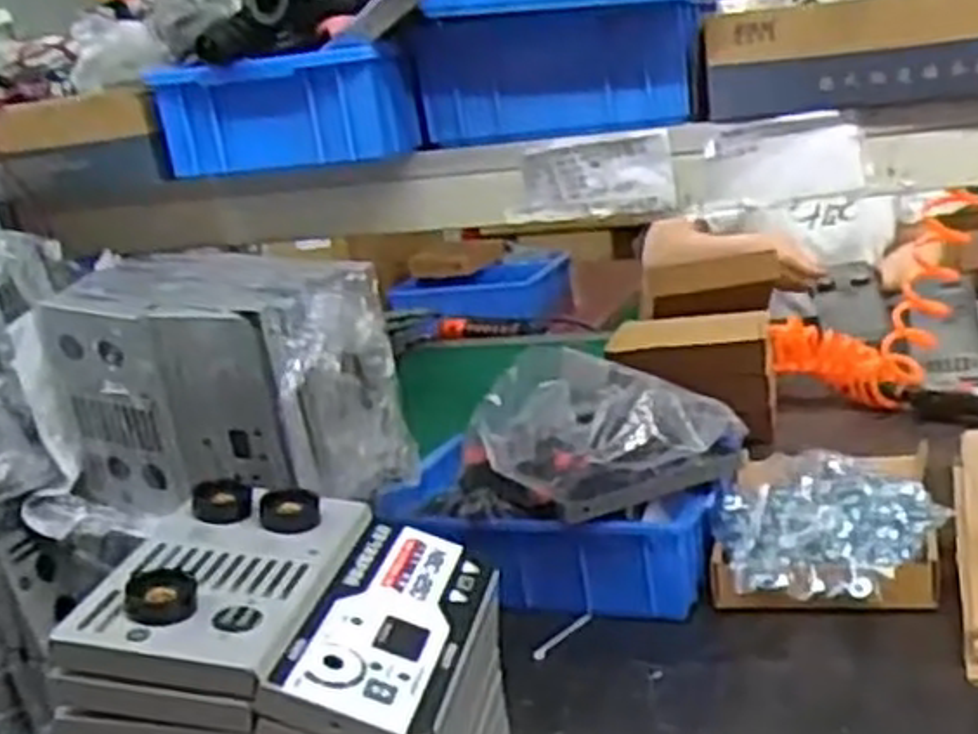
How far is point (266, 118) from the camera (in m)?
0.768
